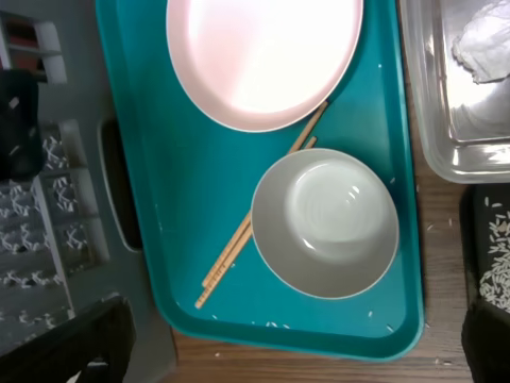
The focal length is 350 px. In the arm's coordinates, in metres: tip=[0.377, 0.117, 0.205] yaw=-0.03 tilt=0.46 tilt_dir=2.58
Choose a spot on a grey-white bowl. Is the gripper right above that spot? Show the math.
Grey-white bowl: at (324, 211)
Where the gripper would land: (390, 194)
Offset right in the picture ≈ -0.060 m
Offset up in the picture ≈ -0.027 m
Picture right, in the arm's axes = (cos(yaw), sin(yaw)) = (cos(-0.03), sin(-0.03)) = (1.000, -0.030)
Picture up, in the arm's axes = (-sin(yaw), cos(yaw)) = (0.030, 1.000)
Move = offset right * picture right + offset up * picture up = -0.060 * (1.000, -0.030) + (-0.027) * (0.030, 1.000) = (-0.061, -0.025) m
New position = tip + move = (0.377, 0.117) + (-0.061, -0.025) = (0.316, 0.092) m
Length of the move = sqrt((-0.061)^2 + (-0.025)^2) = 0.066 m
Lined up (within 0.02 m)? 0.066 >= 0.02, so no
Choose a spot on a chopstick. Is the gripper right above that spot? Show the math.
Chopstick: at (218, 270)
Where the gripper would land: (390, 194)
Offset right in the picture ≈ -0.182 m
Offset up in the picture ≈ -0.109 m
Picture right, in the arm's axes = (cos(yaw), sin(yaw)) = (cos(-0.03), sin(-0.03)) = (1.000, -0.030)
Picture up, in the arm's axes = (-sin(yaw), cos(yaw)) = (0.030, 1.000)
Move = offset right * picture right + offset up * picture up = -0.182 * (1.000, -0.030) + (-0.109) * (0.030, 1.000) = (-0.185, -0.104) m
New position = tip + move = (0.377, 0.117) + (-0.185, -0.104) = (0.192, 0.013) m
Length of the move = sqrt((-0.185)^2 + (-0.104)^2) = 0.212 m
Lined up (within 0.02 m)? 0.212 >= 0.02, so no
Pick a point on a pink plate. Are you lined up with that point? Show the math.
Pink plate: at (262, 51)
Where the gripper would land: (390, 194)
Offset right in the picture ≈ -0.123 m
Offset up in the picture ≈ 0.113 m
Picture right, in the arm's axes = (cos(yaw), sin(yaw)) = (cos(-0.03), sin(-0.03)) = (1.000, -0.030)
Picture up, in the arm's axes = (-sin(yaw), cos(yaw)) = (0.030, 1.000)
Move = offset right * picture right + offset up * picture up = -0.123 * (1.000, -0.030) + 0.113 * (0.030, 1.000) = (-0.120, 0.117) m
New position = tip + move = (0.377, 0.117) + (-0.120, 0.117) = (0.257, 0.234) m
Length of the move = sqrt((-0.120)^2 + 0.117^2) = 0.168 m
Lined up (within 0.02 m)? 0.168 >= 0.02, so no
